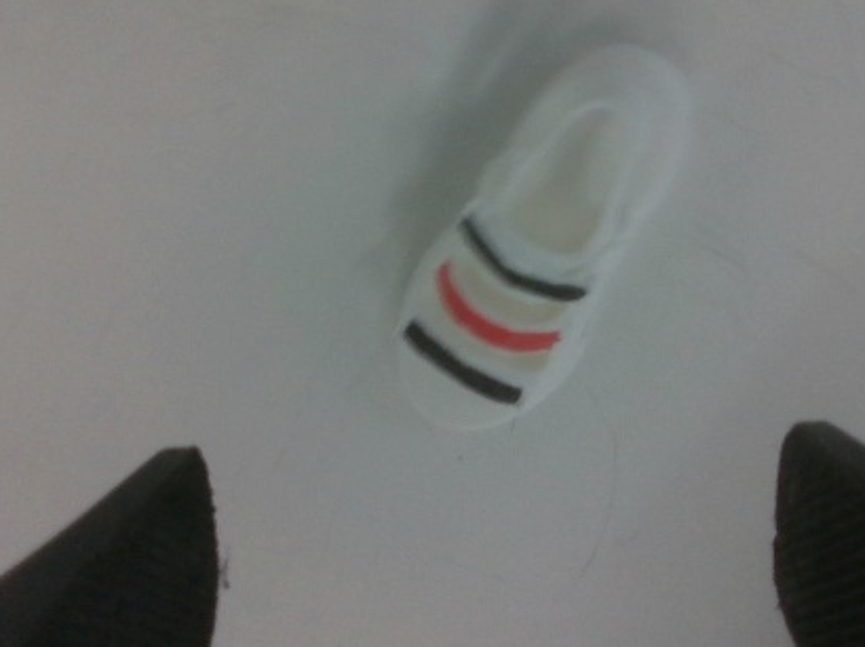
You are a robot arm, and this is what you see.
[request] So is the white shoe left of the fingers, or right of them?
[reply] Right
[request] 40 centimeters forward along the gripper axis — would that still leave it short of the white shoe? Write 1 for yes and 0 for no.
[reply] 0
